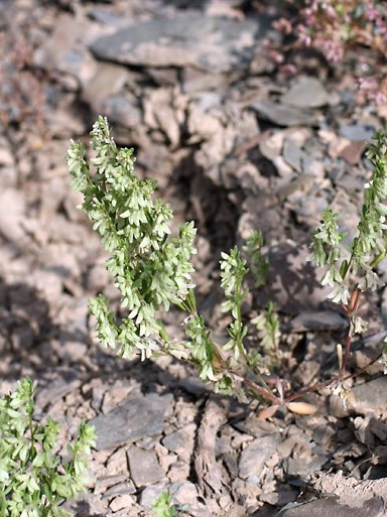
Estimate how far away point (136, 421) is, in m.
2.756
